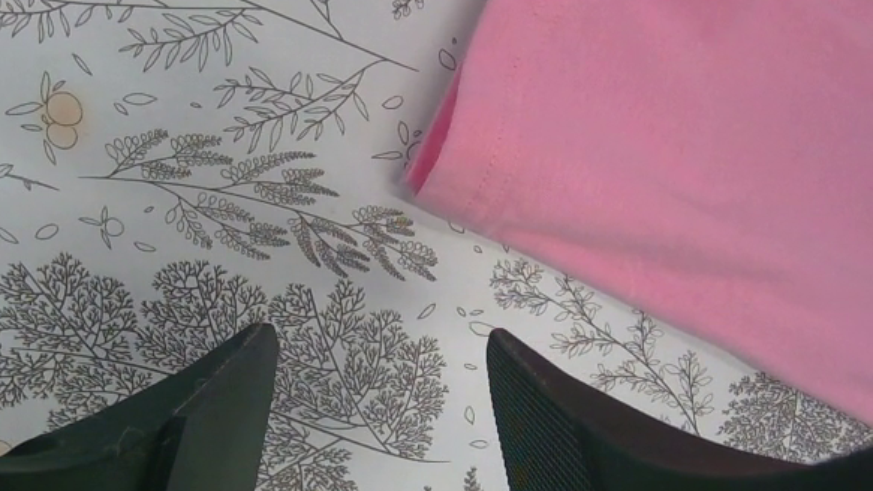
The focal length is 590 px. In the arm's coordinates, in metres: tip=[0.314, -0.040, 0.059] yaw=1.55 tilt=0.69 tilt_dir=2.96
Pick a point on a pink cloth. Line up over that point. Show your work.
Pink cloth: at (655, 122)
Spot straight below the gripper: (361, 299)
Gap right in the picture ≈ 0.095 m
Gap up in the picture ≈ 0.057 m
Picture right, in the arm's axes = (cos(yaw), sin(yaw)) = (cos(1.55), sin(1.55)) = (0.021, 1.000)
Picture up, in the arm's axes = (-sin(yaw), cos(yaw)) = (-1.000, 0.021)
Move = gap right * picture right + gap up * picture up = 0.095 * (0.021, 1.000) + 0.057 * (-1.000, 0.021) = (-0.055, 0.096) m
Goal = tip + move = (0.314, -0.040) + (-0.055, 0.096) = (0.259, 0.056) m
Distance to move = sqrt((-0.055)^2 + 0.096^2) = 0.111 m
Lined up to begin with (within 0.02 m)? 0.111 >= 0.02, so no
